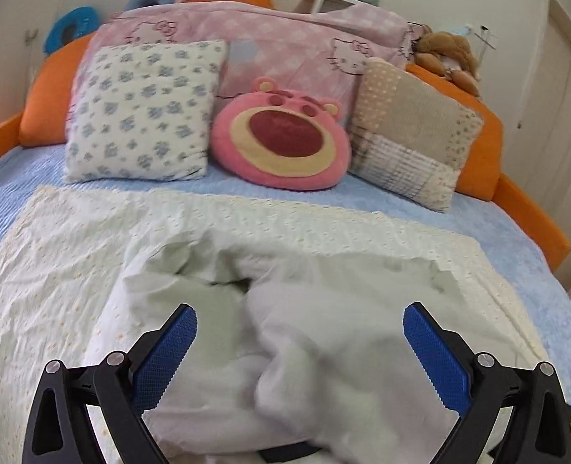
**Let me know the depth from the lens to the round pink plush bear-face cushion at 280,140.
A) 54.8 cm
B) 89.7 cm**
A

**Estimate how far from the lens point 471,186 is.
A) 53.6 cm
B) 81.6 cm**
B

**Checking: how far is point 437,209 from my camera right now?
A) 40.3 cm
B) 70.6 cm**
B

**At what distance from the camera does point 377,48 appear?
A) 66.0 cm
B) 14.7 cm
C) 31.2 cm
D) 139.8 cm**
A

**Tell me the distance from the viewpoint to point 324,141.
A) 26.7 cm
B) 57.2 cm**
B

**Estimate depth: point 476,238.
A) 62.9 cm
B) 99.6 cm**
A

